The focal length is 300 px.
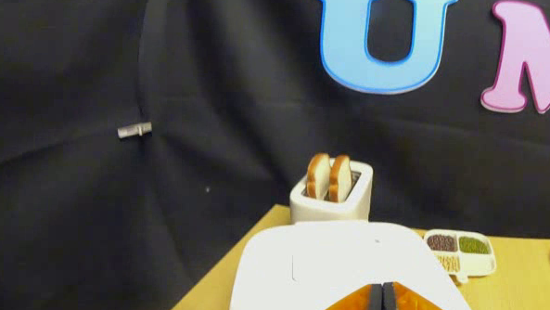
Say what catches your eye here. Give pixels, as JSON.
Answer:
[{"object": "smooth white rice cooker", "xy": [338, 275]}]

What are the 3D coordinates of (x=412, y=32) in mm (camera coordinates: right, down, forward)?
(281, -313, 549)

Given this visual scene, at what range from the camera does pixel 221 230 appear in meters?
0.940

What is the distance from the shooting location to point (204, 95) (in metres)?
0.805

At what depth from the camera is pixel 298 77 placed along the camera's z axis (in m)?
0.698

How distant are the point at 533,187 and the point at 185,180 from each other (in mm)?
969

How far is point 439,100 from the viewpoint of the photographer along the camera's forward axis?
56.6cm

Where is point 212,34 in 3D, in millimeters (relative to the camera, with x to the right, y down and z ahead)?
(-190, -355, 736)

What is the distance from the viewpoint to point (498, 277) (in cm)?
41.5

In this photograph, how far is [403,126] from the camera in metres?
0.621

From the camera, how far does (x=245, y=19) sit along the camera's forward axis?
2.285ft

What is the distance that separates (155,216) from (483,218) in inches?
37.26

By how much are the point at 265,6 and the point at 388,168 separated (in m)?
0.561

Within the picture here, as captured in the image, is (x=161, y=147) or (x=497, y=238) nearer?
(x=497, y=238)

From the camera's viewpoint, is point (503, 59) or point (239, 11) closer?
point (503, 59)

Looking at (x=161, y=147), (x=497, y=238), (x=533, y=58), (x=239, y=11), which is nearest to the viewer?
(x=533, y=58)

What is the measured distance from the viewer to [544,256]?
16.50 inches

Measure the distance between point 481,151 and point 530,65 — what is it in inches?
10.37
